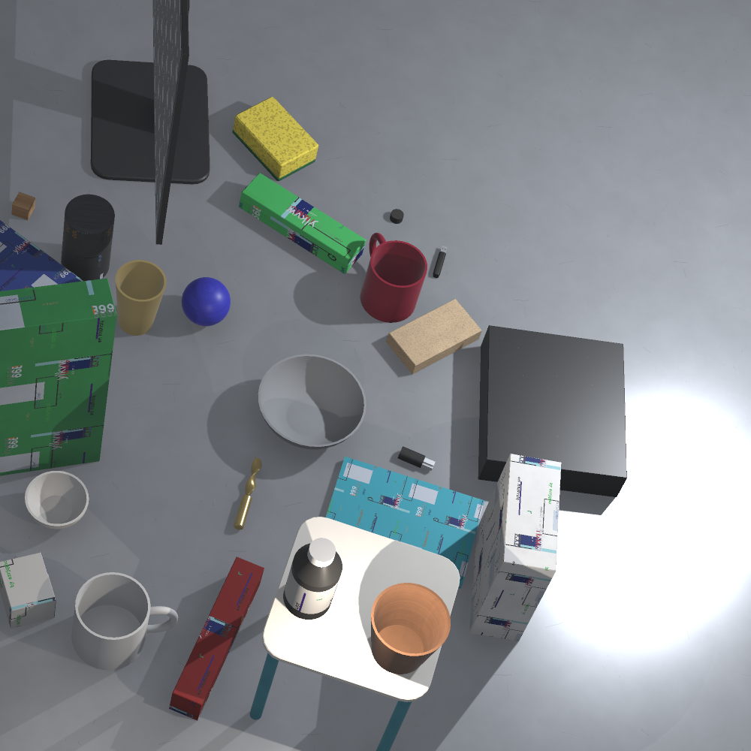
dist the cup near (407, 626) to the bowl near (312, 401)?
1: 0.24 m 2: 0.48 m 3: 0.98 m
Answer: 2
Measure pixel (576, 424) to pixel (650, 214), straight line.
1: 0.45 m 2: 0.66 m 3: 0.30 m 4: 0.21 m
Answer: 1
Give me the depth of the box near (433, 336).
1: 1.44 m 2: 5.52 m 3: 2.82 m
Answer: 3
